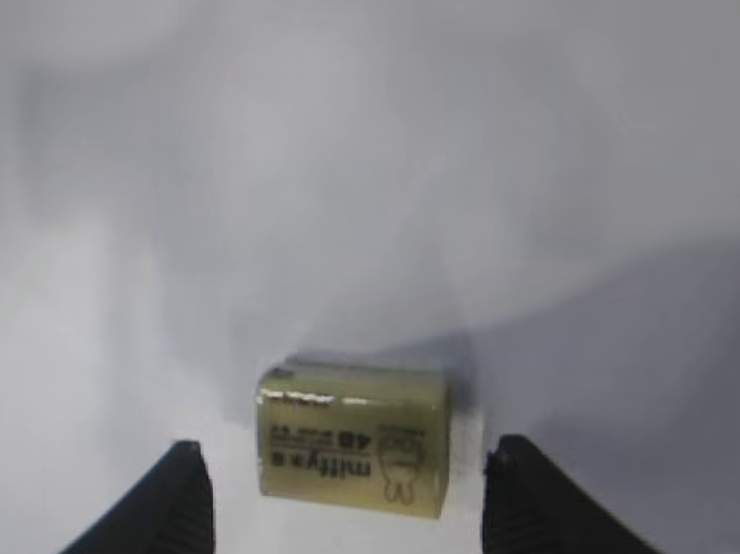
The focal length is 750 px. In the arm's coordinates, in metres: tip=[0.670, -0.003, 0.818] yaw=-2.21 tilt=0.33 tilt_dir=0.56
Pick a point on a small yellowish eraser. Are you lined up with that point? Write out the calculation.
Small yellowish eraser: pixel (356, 441)
Going straight down, the gripper lands at: (341, 460)
Error right in the picture ~ 0.005 m
Error up in the picture ~ 0.007 m
Picture right, in the arm's axes = (cos(yaw), sin(yaw)) = (cos(-2.21), sin(-2.21)) = (-0.597, -0.803)
Picture up, in the arm's axes = (-sin(yaw), cos(yaw)) = (0.803, -0.597)
Move = error right * picture right + error up * picture up = 0.005 * (-0.597, -0.803) + 0.007 * (0.803, -0.597) = (0.003, -0.008) m
Target = tip + move = (0.670, -0.003) + (0.003, -0.008) = (0.673, -0.011) m
Length of the move = sqrt(0.003**2 + (-0.008)**2) = 0.009 m
Lined up (within 0.02 m)? 0.009 < 0.02, so yes
